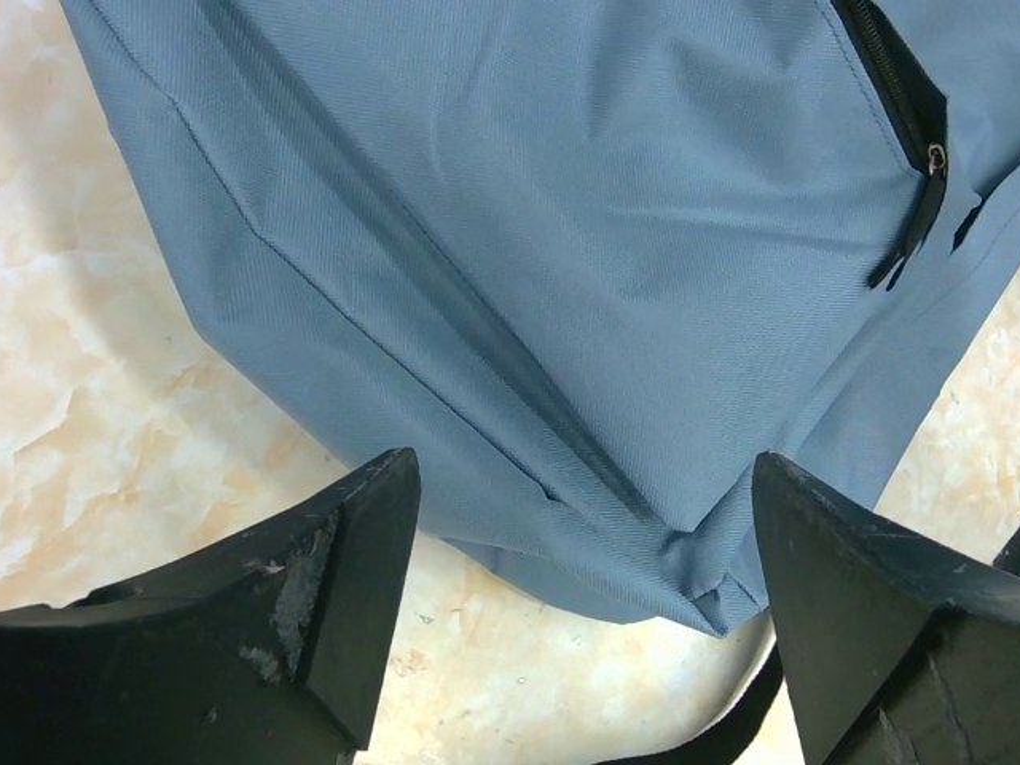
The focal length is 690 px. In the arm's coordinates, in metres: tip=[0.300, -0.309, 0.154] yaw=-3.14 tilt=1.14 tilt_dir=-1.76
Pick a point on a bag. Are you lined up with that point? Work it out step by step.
Bag: at (577, 273)
Going straight down, the gripper lands at: (493, 493)
Gap right in the picture ≈ 0.015 m
Gap up in the picture ≈ 0.063 m
Picture right, in the arm's axes = (cos(yaw), sin(yaw)) = (cos(-3.14), sin(-3.14)) = (-1.000, -0.002)
Picture up, in the arm's axes = (-sin(yaw), cos(yaw)) = (0.002, -1.000)
Move = gap right × picture right + gap up × picture up = 0.015 × (-1.000, -0.002) + 0.063 × (0.002, -1.000) = (-0.015, -0.063) m
Goal = tip + move = (0.300, -0.309) + (-0.015, -0.063) = (0.285, -0.372) m
Distance to move = √((-0.015)² + (-0.063)²) = 0.065 m
Lined up (within 0.02 m)? 0.065 ≥ 0.02, so no
